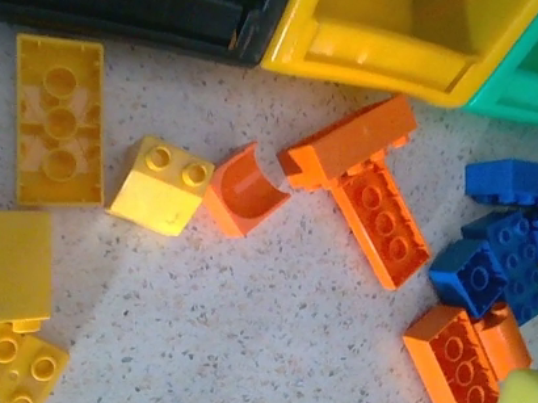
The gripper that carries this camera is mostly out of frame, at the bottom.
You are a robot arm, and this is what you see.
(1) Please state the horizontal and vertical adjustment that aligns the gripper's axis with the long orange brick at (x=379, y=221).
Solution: Right: 7.1cm / down: 5.8cm.
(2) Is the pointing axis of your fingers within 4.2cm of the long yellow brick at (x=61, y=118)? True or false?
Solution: False.
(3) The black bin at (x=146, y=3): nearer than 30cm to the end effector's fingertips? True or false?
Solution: True.
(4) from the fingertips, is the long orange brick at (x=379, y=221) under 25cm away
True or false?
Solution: True.
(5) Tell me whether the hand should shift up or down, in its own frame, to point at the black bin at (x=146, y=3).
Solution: Up.
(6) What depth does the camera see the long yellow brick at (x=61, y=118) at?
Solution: Roughly 19.5cm.
